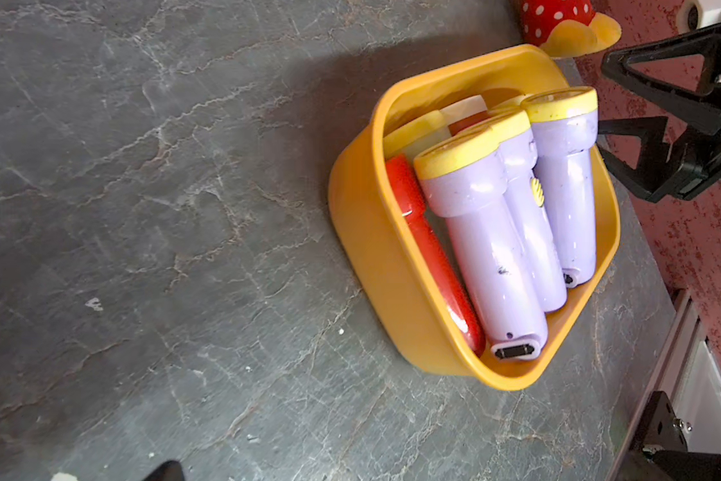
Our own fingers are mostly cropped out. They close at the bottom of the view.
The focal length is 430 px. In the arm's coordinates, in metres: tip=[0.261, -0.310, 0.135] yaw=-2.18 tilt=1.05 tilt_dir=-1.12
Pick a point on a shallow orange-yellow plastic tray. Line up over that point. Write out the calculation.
Shallow orange-yellow plastic tray: at (375, 211)
Spot straight below the gripper: (213, 452)
Error right in the picture ≈ 0.043 m
Error up in the picture ≈ 0.099 m
Picture right, in the arm's axes = (cos(yaw), sin(yaw)) = (cos(-2.18), sin(-2.18)) = (-0.572, -0.820)
Picture up, in the arm's axes = (-sin(yaw), cos(yaw)) = (0.820, -0.572)
Move = error right × picture right + error up × picture up = 0.043 × (-0.572, -0.820) + 0.099 × (0.820, -0.572) = (0.057, -0.092) m
Goal = tip + move = (0.261, -0.310) + (0.057, -0.092) = (0.318, -0.402) m
Distance to move = √(0.057² + (-0.092)²) = 0.108 m
Already lined up (within 0.02 m)? 0.108 ≥ 0.02, so no
